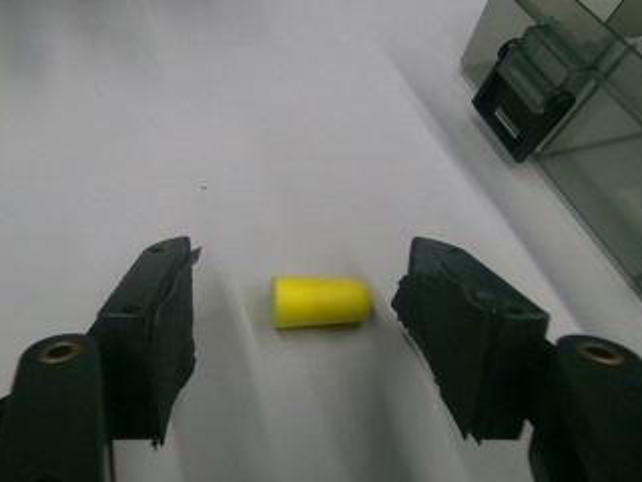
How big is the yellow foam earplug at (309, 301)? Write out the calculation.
True span ≈ 2.3 cm
Edge pixels: (271, 301), (370, 301)
Span in pixels = 370 - 271 = 99 px
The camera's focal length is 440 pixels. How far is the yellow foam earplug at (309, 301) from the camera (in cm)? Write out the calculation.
Depth = focal length × true span / span in pixels = 440 × 2.3 / 99 = 10.2 cm
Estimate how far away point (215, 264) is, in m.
0.118
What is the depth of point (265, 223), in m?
0.125
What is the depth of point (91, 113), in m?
0.146
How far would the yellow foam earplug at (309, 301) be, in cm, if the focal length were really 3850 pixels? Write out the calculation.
Depth = focal length × true span / span in pixels = 3850 × 2.3 / 99 = 89.4 cm
